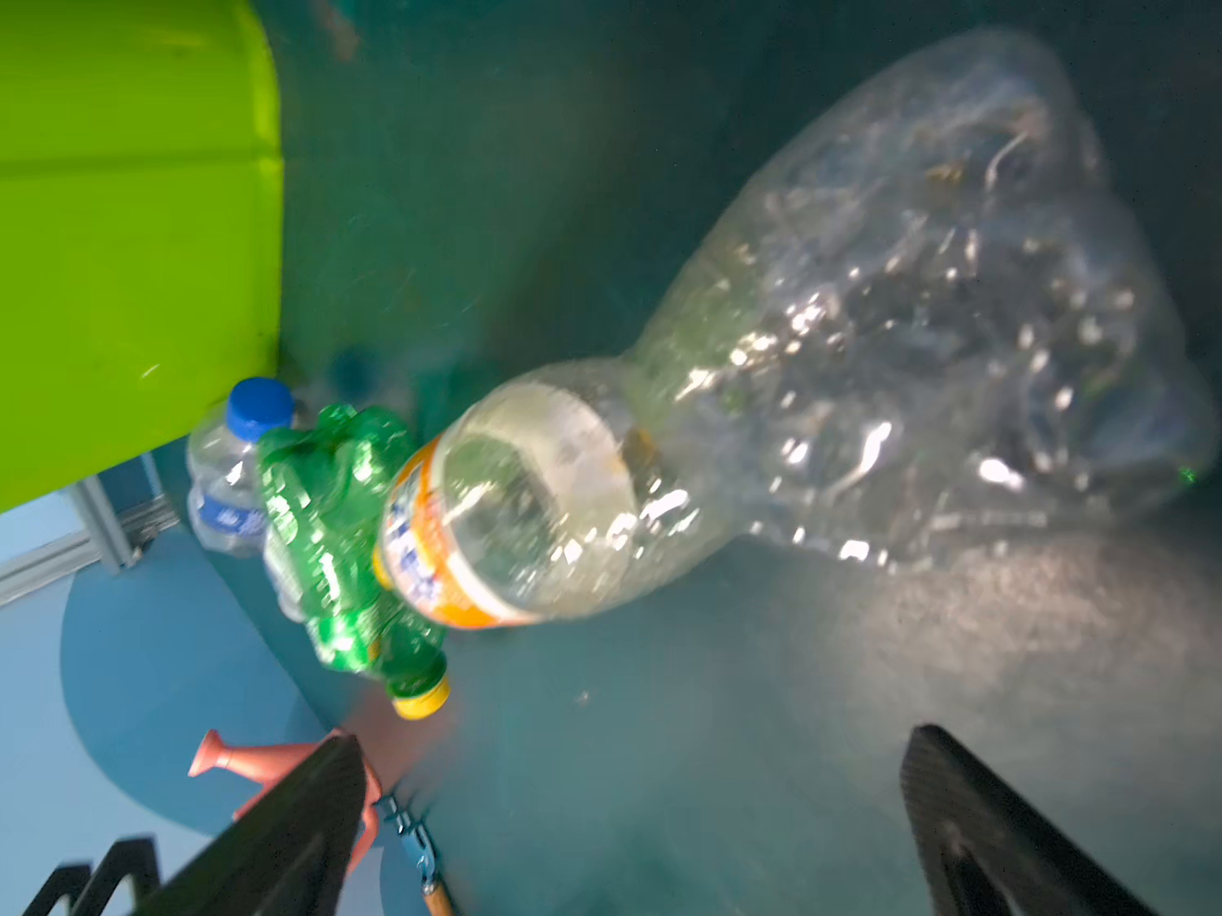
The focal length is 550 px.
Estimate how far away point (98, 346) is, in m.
0.234
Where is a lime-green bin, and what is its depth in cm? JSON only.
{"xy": [56, 144], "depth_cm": 17.4}
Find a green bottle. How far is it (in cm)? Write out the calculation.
Position in the image: (328, 469)
Opposite edges: (329, 407), (369, 675)
Size in pixels = √((369 - 329)² + (675 - 407)²) = 271 px
Actual size ≈ 11.3 cm
Depth = focal length · actual size / size in pixels = 550 · 11.3 / 271 = 22.9 cm
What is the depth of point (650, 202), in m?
0.132
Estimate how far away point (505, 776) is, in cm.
35.2
